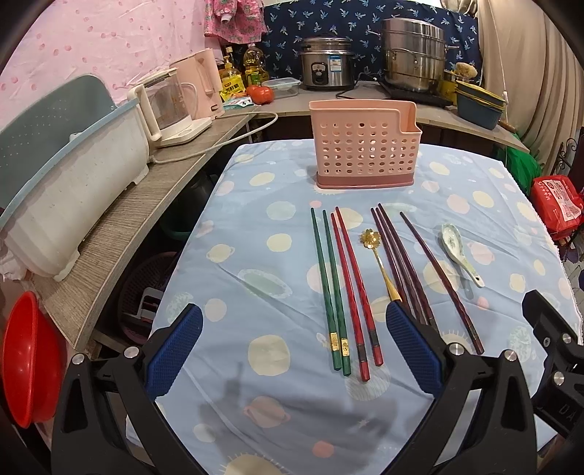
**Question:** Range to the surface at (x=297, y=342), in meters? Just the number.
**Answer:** 0.218

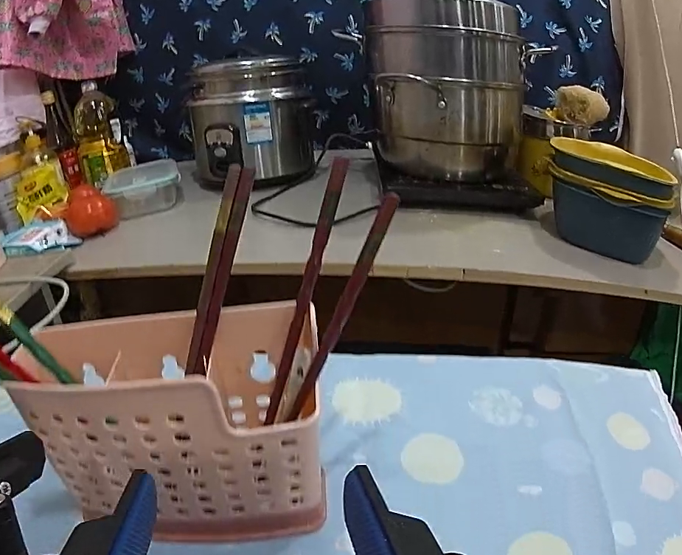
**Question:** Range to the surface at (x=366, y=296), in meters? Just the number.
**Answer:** 0.698

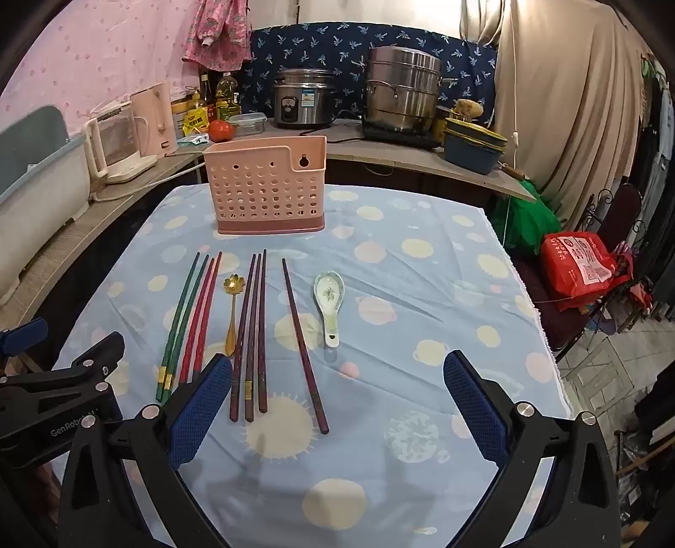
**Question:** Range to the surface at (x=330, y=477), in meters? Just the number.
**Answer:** 0.173

